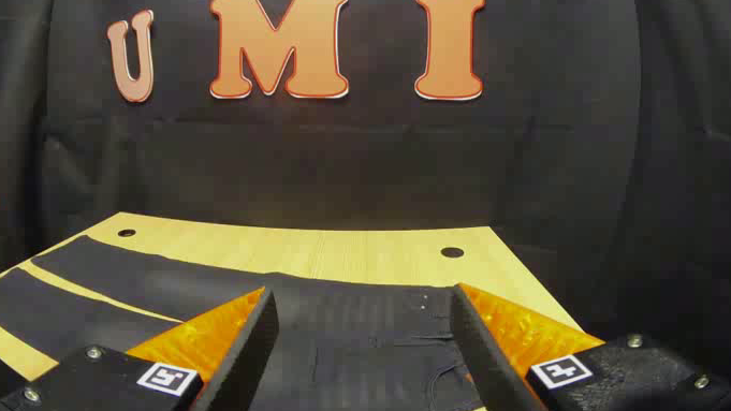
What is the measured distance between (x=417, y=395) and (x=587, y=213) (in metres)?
0.697

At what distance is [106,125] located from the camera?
2.650ft

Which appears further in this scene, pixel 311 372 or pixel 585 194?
pixel 585 194

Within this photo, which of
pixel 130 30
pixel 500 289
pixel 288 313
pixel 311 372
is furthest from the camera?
pixel 130 30

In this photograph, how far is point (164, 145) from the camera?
0.823 m

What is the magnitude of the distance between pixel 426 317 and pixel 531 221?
19.93 inches

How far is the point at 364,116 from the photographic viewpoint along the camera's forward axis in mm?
752

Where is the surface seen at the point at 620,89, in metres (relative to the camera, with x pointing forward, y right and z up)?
(0.633, 0.640, 0.283)

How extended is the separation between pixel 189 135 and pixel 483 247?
2.641ft

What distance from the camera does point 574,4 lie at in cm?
57.0

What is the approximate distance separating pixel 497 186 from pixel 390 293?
430 mm

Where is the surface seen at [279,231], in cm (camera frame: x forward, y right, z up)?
(88.8, -22.4, -8.2)

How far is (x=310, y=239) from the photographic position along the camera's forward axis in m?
0.845

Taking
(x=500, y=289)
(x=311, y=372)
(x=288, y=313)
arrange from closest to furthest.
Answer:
(x=311, y=372)
(x=288, y=313)
(x=500, y=289)

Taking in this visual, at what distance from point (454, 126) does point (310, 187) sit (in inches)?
15.13

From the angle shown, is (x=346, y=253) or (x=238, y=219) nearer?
(x=346, y=253)

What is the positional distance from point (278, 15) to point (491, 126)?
0.578 meters

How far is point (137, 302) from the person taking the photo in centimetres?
47.9

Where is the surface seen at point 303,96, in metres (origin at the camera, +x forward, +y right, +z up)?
(0.735, -0.142, 0.279)

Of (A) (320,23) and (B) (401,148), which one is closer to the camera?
(A) (320,23)

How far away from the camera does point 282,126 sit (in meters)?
0.773

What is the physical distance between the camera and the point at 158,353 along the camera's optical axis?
0.093 meters

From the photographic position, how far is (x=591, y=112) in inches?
26.61
